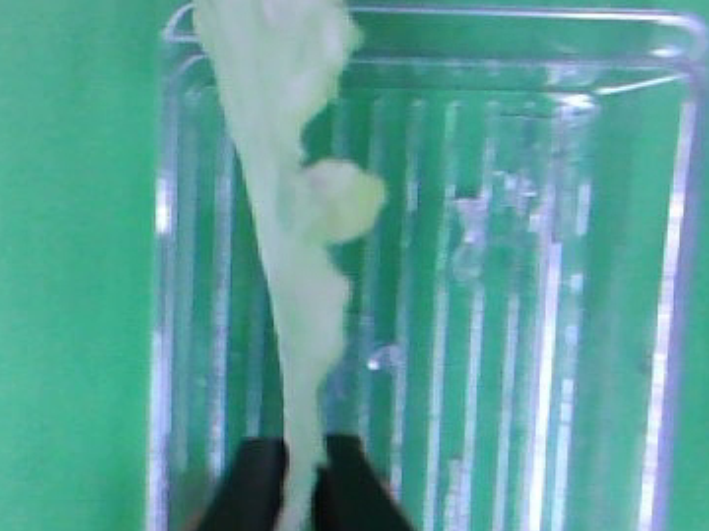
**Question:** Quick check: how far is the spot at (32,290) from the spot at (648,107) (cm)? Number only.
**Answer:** 18.9

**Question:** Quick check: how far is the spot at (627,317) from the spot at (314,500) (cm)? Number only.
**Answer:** 21.8

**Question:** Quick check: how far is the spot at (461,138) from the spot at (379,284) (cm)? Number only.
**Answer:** 4.9

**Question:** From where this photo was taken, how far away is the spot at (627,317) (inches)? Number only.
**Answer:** 11.9

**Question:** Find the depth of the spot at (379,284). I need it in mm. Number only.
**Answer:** 290

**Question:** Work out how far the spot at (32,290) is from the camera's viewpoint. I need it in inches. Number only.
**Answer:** 10.8

